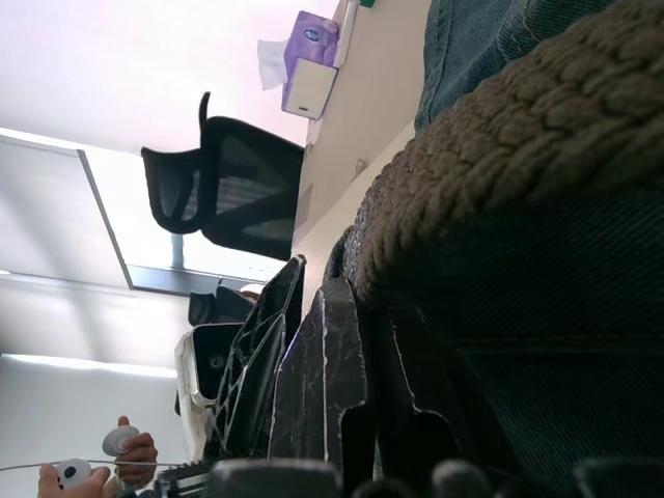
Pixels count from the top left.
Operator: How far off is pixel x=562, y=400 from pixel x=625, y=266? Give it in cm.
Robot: About 3.4cm.
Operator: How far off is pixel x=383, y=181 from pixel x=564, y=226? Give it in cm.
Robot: About 4.2cm.
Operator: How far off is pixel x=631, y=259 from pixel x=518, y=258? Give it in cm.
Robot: About 2.2cm.
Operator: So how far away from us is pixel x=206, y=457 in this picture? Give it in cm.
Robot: 16.6cm or so.
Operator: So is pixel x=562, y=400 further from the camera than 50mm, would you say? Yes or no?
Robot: yes
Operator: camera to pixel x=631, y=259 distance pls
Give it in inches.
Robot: About 3.4in from the camera.
